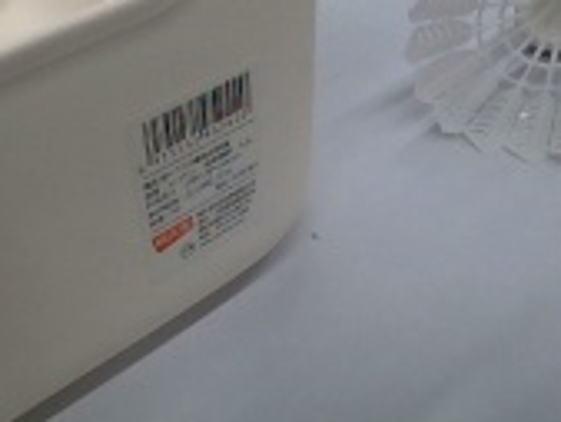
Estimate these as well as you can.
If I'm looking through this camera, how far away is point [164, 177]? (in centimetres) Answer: ~13.5 cm
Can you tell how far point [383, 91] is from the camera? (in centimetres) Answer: ~24.2 cm
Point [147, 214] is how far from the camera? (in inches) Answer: ~5.4 in
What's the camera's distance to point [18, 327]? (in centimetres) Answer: ~12.9 cm
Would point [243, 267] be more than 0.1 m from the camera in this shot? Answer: yep
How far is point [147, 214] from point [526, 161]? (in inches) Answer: ~4.8 in
